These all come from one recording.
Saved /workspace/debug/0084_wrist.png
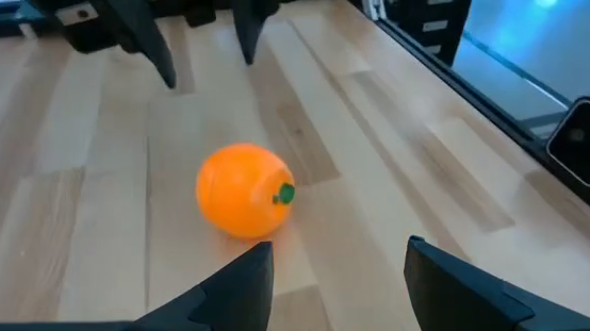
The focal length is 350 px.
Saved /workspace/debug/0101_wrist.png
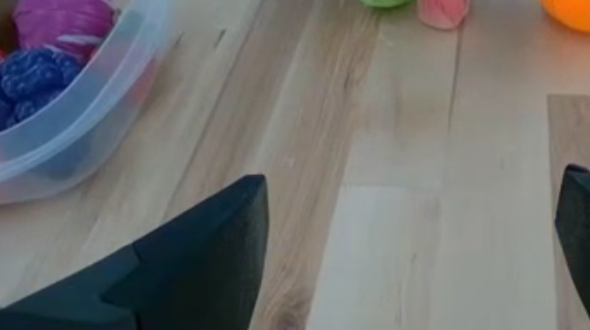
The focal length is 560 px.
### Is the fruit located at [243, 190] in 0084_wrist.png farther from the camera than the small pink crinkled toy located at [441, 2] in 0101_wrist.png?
nope

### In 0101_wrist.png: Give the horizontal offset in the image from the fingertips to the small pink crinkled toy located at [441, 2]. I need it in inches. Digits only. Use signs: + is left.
-1.4

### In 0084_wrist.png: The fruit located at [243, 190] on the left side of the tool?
yep

